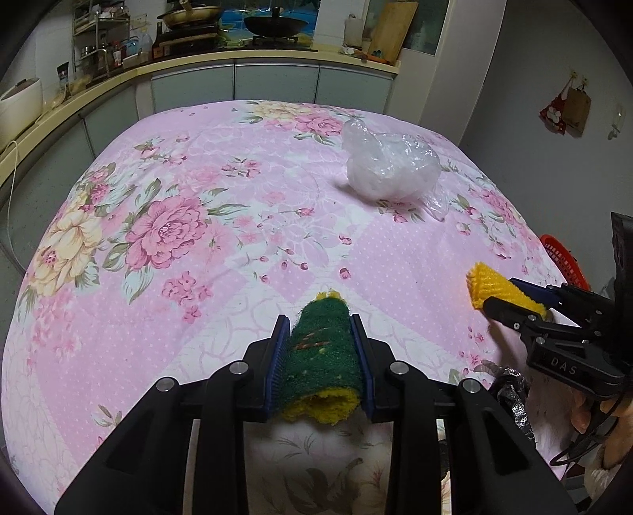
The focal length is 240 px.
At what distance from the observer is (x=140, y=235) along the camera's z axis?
0.162 meters

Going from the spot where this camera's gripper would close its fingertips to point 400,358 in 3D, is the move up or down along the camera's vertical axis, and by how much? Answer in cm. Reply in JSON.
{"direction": "down", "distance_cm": 2.3}

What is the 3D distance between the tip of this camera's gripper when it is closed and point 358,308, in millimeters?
37

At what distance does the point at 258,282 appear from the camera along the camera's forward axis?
15.5cm

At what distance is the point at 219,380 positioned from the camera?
2.61 inches

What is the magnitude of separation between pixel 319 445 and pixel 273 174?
0.229m

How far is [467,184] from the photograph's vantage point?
29.6cm

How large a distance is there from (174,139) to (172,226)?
17.3 centimetres

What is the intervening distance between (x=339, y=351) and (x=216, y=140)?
0.955 ft

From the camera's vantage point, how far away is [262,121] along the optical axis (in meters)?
0.306

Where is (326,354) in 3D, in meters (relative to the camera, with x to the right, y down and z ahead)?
(0.004, 0.033, 0.084)

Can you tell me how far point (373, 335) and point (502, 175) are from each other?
2379mm

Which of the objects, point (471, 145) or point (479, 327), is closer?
point (479, 327)

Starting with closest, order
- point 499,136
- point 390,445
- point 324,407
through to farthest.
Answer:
point 324,407 → point 390,445 → point 499,136

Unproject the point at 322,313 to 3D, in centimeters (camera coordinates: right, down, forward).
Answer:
(0.3, 2.3, 11.0)

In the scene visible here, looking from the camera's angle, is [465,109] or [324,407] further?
[465,109]

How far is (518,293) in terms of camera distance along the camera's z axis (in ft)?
0.487

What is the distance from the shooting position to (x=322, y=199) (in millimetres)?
217

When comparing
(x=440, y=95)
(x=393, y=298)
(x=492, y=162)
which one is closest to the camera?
(x=393, y=298)

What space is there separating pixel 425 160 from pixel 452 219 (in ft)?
0.296

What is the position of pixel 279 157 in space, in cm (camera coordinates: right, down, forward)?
(-4.0, -11.8, 25.3)

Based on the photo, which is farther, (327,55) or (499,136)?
(499,136)

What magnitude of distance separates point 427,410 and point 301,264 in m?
0.128

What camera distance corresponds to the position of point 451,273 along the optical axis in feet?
0.610

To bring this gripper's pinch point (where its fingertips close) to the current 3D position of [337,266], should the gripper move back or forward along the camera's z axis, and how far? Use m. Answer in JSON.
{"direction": "forward", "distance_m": 0.042}

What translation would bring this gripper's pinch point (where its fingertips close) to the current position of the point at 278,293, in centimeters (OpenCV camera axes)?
(-2.3, -1.6, 2.1)

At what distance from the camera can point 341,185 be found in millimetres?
235
